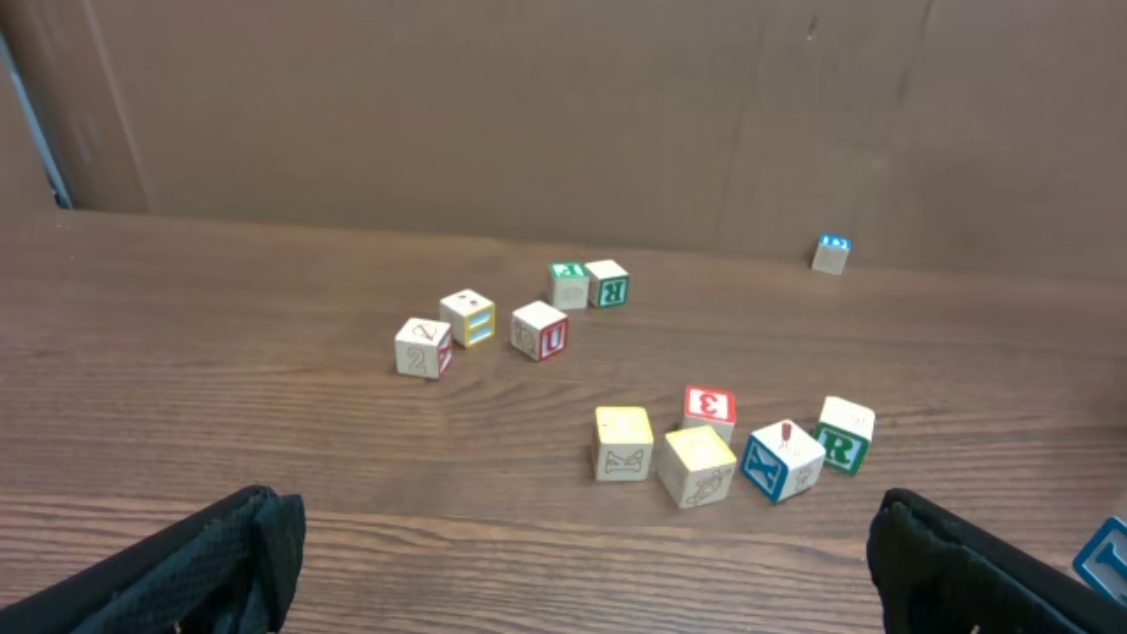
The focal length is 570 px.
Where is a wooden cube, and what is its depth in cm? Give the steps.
Location: (698, 458)
Endpoints: (659, 474), (735, 459)
Apparent size = sqrt((735 - 659)**2 + (474 - 459)**2) = 77 px
True size ~ 4.4 cm
Distance = focal length * true size / apparent size = 570 * 4.4 / 77 = 32.6 cm
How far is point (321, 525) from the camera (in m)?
0.29
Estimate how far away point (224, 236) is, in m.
0.58
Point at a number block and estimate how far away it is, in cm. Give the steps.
Location: (784, 455)
Endpoints: (753, 433), (810, 485)
Apparent size = sqrt((810 - 753)**2 + (485 - 433)**2) = 77 px
True size ~ 4.3 cm
Distance = focal length * true size / apparent size = 570 * 4.3 / 77 = 31.8 cm
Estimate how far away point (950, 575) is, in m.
0.07
